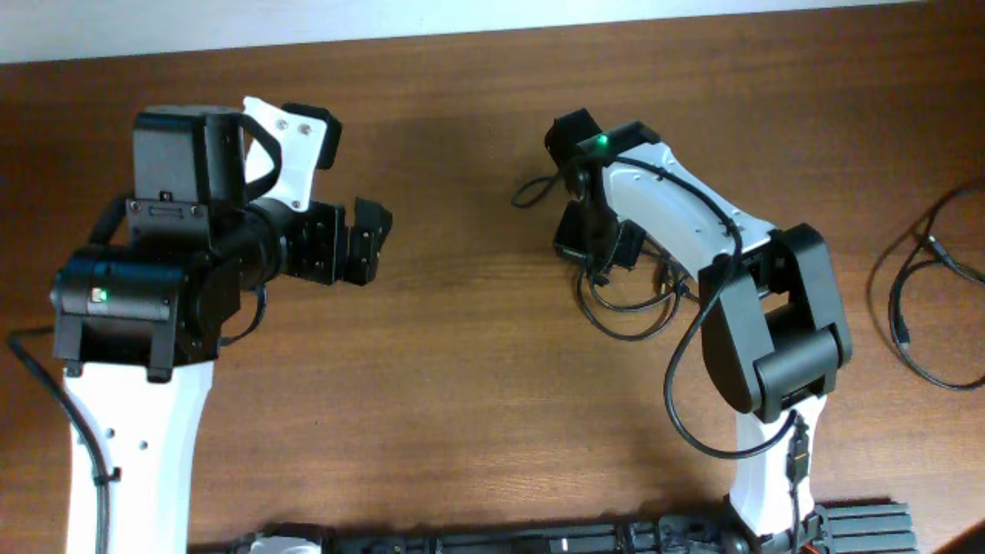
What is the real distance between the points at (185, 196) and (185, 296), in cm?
7.0
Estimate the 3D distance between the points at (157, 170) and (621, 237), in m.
0.516
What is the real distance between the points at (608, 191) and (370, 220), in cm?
24.0
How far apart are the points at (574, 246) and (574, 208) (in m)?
0.052
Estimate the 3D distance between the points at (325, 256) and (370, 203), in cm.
5.2
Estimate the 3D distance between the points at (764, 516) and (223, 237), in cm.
52.8
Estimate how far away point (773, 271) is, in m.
0.537
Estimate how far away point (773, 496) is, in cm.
62.6
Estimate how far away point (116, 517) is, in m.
0.366
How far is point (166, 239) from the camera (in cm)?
42.0
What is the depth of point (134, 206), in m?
0.416
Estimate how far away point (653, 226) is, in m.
0.620
